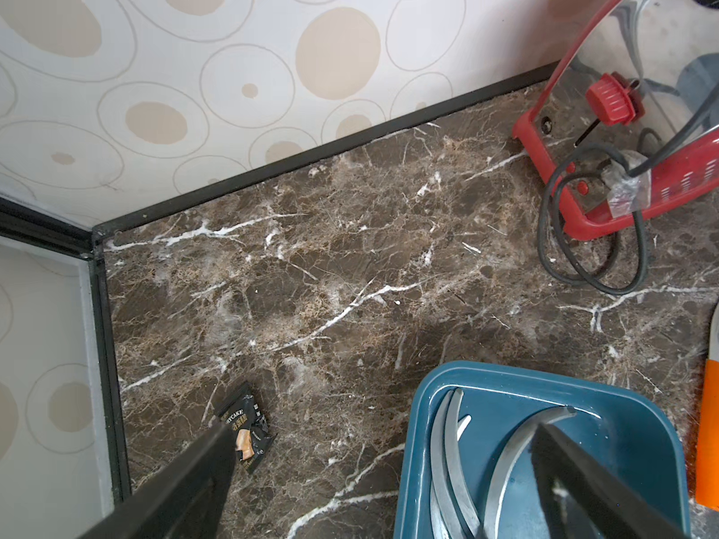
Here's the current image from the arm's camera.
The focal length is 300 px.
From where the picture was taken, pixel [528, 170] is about 40.1 cm away.
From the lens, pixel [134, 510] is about 6.6 cm away.
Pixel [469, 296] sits 37.2 cm from the camera.
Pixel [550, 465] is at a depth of 8.1 cm.
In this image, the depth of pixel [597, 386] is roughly 26.7 cm.
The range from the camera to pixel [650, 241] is 35.9 cm.
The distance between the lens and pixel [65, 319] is 44.5 cm.
